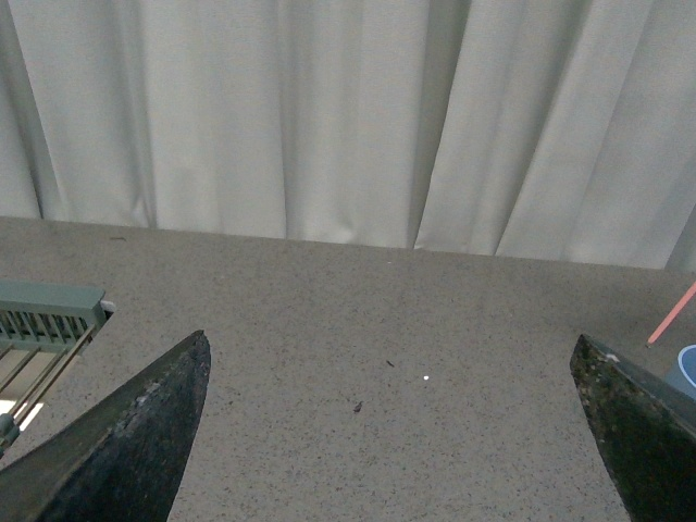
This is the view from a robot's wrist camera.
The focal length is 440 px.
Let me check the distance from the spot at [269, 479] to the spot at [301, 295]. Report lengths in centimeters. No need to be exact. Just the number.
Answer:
25
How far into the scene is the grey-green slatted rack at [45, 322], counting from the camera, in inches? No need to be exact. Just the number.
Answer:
20
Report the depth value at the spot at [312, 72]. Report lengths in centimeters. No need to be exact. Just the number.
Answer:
56
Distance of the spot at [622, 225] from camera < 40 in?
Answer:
yes
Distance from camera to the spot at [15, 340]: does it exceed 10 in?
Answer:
yes
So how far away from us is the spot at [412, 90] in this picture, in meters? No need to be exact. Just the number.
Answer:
0.55
